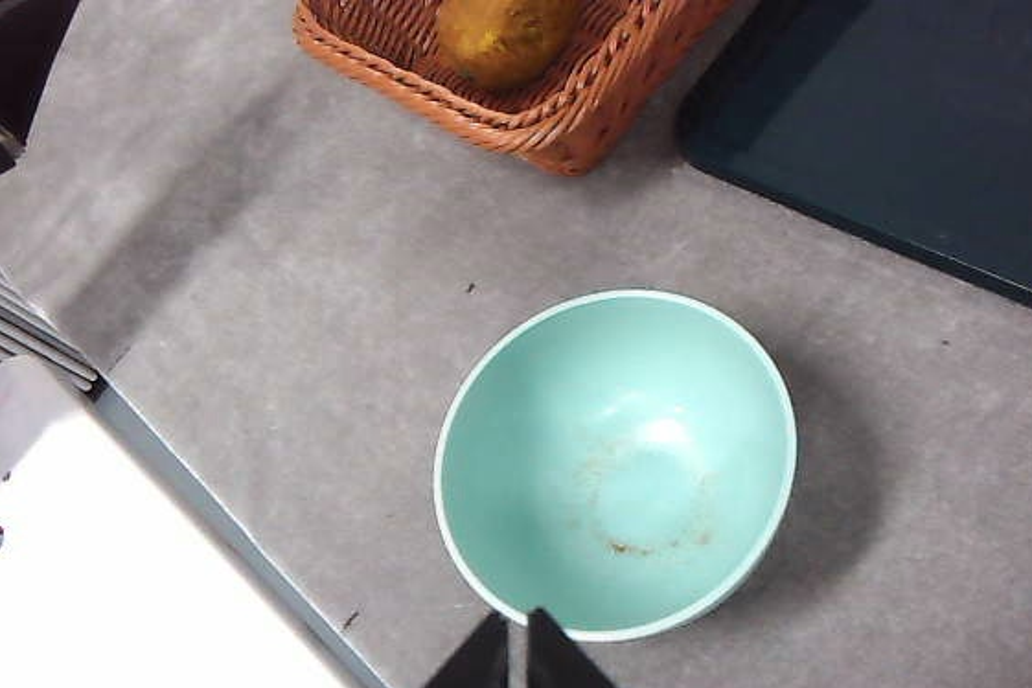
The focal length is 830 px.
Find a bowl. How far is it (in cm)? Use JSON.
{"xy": [615, 458], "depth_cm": 32.5}
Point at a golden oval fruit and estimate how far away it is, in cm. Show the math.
Position in the image: (503, 37)
Opposite edges: (438, 45), (565, 45)
Span in pixels = 565 - 438 = 127 px
True span ~ 5.9 cm
Distance from the camera = focal length * true span / span in pixels = 830 * 5.9 / 127 = 38.6 cm
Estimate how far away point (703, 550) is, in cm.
29.4
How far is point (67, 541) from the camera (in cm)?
41.5
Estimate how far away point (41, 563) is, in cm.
41.6
